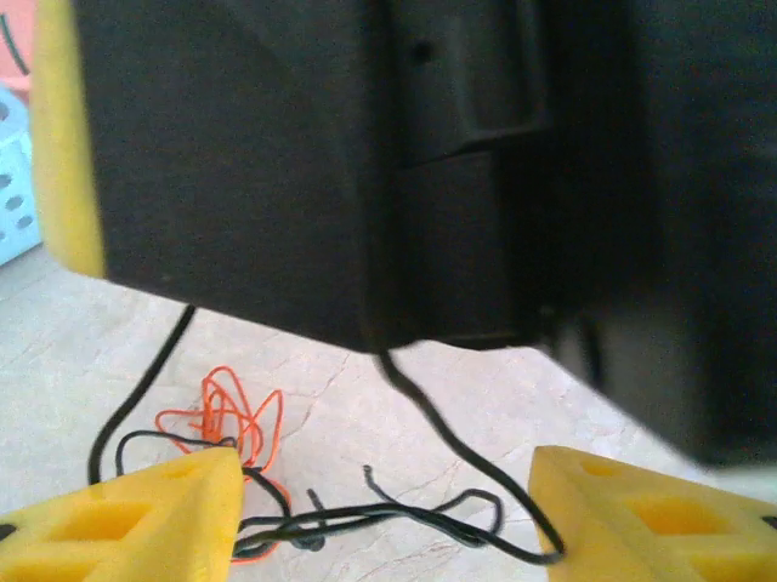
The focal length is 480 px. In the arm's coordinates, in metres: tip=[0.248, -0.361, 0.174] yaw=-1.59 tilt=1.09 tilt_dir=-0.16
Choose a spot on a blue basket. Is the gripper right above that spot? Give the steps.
Blue basket: pixel (20, 233)
Going straight down, the gripper lands at: (385, 472)
Gap right in the picture ≈ -0.160 m
Gap up in the picture ≈ 0.141 m
Picture right, in the arm's axes = (cos(yaw), sin(yaw)) = (cos(-1.59), sin(-1.59)) = (-0.019, -1.000)
Picture up, in the arm's axes = (-sin(yaw), cos(yaw)) = (1.000, -0.019)
Move = gap right × picture right + gap up × picture up = -0.160 × (-0.019, -1.000) + 0.141 × (1.000, -0.019) = (0.144, 0.157) m
Goal = tip + move = (0.248, -0.361) + (0.144, 0.157) = (0.392, -0.204) m
Length of the move = √(0.144² + 0.157²) = 0.213 m
Lined up (within 0.02 m)? 0.213 ≥ 0.02, so no
